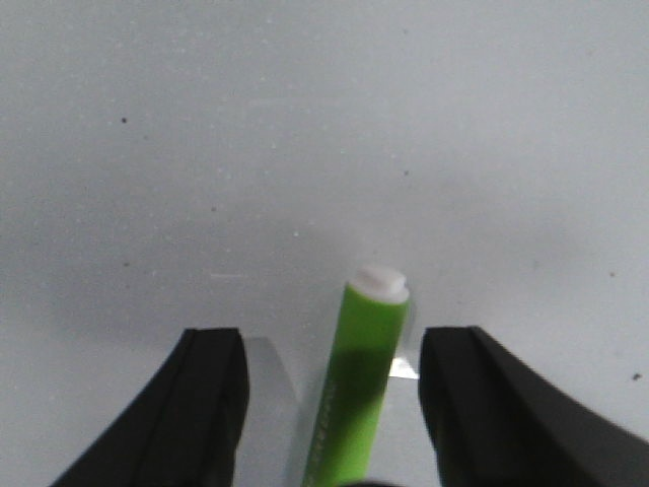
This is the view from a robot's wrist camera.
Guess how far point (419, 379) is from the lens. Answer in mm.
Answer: approx. 113 millimetres
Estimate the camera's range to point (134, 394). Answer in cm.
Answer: approx. 13.4 centimetres
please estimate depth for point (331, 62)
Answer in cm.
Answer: approx. 11.8 centimetres
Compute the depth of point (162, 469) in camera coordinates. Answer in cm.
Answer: approx. 7.1 centimetres
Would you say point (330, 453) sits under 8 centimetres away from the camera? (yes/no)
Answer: no
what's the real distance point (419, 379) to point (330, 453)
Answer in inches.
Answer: approx. 1.3 inches
